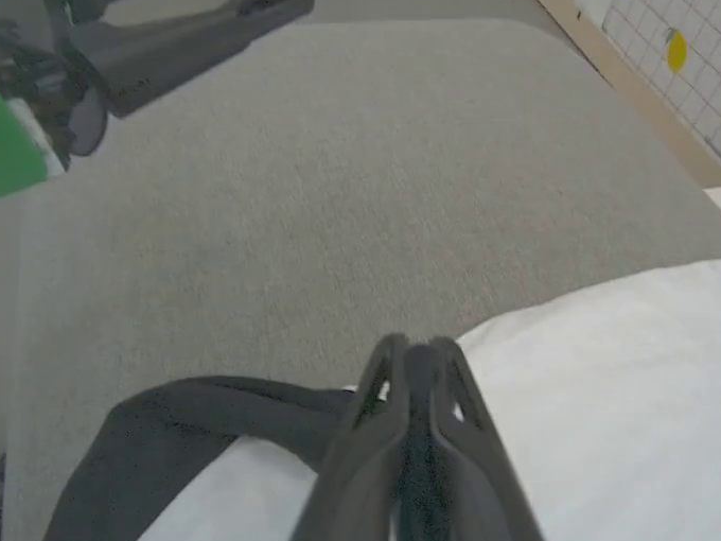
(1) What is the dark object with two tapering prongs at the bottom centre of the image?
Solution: It is the robot's gripper.
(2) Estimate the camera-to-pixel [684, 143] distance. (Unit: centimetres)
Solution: That's 99.4 cm.
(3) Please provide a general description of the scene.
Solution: A dark gripper is positioned over white and black fabric lying on a grey surface. Part of another dark mechanical device with a green area is visible at the upper left. At the upper right, there is a tan strip beside a white area with grid lines and a yellow oval mark.
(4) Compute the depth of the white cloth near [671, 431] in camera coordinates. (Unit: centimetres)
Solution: I'd say 26.0 cm.
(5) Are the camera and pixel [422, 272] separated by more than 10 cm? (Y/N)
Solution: Y
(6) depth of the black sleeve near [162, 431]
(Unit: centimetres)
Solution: 24.3 cm, roughly.
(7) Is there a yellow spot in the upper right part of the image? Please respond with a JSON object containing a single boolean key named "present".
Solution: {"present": true}
